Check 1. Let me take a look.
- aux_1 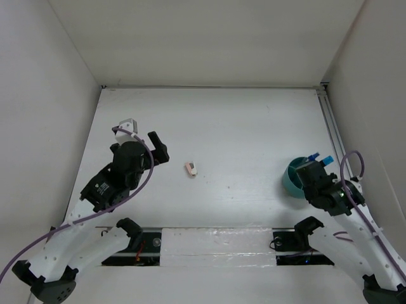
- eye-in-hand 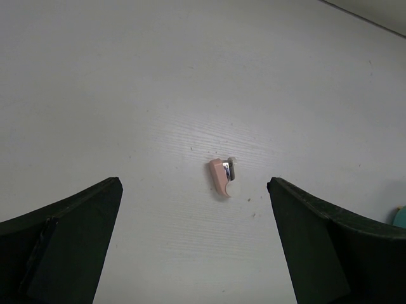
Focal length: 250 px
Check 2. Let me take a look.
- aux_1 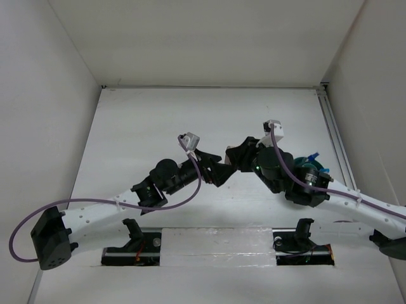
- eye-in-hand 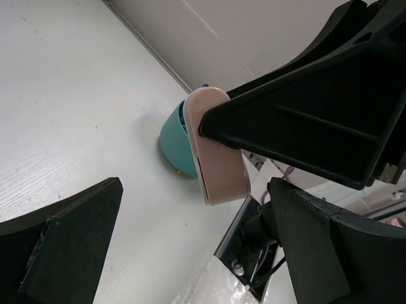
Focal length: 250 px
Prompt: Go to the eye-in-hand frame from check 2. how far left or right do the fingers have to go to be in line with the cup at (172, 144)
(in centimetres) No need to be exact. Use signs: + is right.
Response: -5

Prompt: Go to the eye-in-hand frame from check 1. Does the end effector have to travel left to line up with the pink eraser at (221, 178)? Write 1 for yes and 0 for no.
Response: 0

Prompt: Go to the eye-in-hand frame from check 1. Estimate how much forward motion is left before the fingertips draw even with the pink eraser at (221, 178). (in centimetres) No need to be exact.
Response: 14

